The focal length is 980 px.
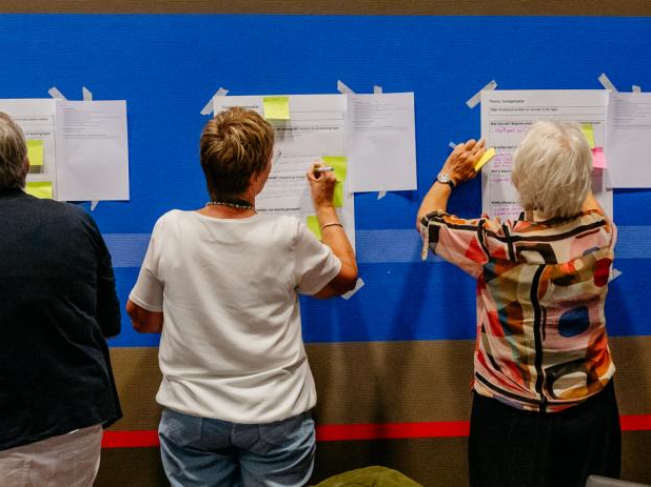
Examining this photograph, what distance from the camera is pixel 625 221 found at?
3.57 meters

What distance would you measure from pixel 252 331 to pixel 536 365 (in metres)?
0.81

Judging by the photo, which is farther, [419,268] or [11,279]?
[419,268]

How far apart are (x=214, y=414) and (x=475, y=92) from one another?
1.52 meters

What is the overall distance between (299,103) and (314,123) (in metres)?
0.09

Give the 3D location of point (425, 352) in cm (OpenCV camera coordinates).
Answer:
(35, 39, 348)

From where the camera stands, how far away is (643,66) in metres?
3.56

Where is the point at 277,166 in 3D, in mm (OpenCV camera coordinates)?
(-166, -265, 3436)

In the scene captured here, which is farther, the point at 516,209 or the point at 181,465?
the point at 516,209

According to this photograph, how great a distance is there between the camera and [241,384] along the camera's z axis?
2757mm

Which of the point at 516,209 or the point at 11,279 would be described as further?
the point at 516,209

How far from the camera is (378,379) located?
11.3 ft

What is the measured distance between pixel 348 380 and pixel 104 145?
1.16m

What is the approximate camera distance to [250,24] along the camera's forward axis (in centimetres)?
342

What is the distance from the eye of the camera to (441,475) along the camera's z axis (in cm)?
347

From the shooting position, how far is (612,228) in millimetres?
2844

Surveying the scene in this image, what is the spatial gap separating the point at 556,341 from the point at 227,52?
59.3 inches

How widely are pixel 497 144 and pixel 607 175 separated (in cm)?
42

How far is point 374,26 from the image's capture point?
3466 mm

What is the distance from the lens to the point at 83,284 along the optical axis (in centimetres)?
258

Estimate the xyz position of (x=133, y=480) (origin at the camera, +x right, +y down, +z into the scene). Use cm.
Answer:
(-66, 82, 336)
